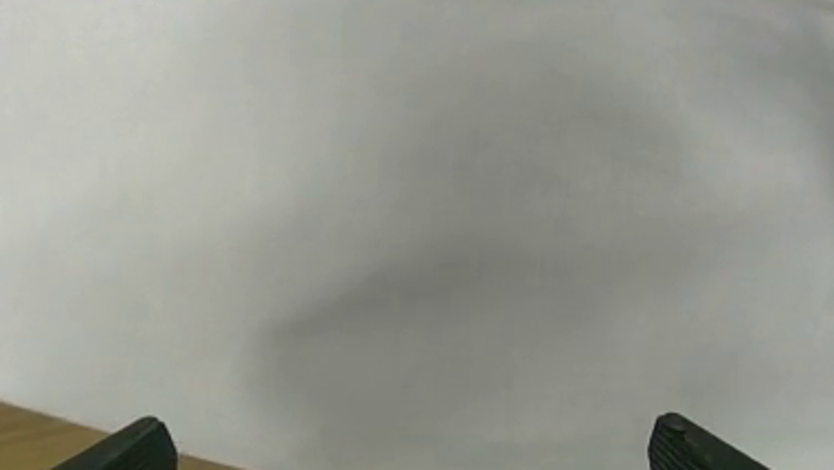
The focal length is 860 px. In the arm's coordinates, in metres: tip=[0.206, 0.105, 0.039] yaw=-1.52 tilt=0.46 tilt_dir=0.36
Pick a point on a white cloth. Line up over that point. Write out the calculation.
White cloth: pixel (431, 150)
Spot straight below the gripper: (431, 363)
Offset right in the picture ≈ 0.000 m
Offset up in the picture ≈ 0.044 m
Picture right, in the arm's axes = (cos(yaw), sin(yaw)) = (cos(-1.52), sin(-1.52)) = (0.051, -0.999)
Picture up, in the arm's axes = (-sin(yaw), cos(yaw)) = (0.999, 0.051)
Move = offset right * picture right + offset up * picture up = 0.000 * (0.051, -0.999) + 0.044 * (0.999, 0.051) = (0.044, 0.002) m
New position = tip + move = (0.206, 0.105) + (0.044, 0.002) = (0.250, 0.107) m
Distance to move = sqrt(0.044^2 + 0.002^2) = 0.044 m
Lined up to begin with (within 0.02 m)? 0.044 >= 0.02, so no
